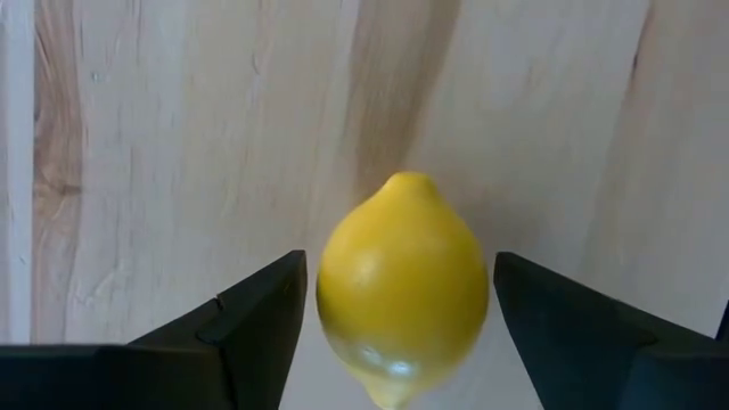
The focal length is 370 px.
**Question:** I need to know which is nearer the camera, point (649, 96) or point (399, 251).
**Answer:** Point (399, 251).

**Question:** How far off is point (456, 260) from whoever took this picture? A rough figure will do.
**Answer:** Around 8cm.

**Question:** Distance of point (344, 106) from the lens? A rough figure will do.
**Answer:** Around 11cm.

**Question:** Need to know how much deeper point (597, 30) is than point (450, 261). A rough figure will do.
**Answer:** Around 3cm.

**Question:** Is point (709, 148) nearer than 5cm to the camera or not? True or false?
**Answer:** False.

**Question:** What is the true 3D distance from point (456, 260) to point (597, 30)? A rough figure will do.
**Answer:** Around 8cm.

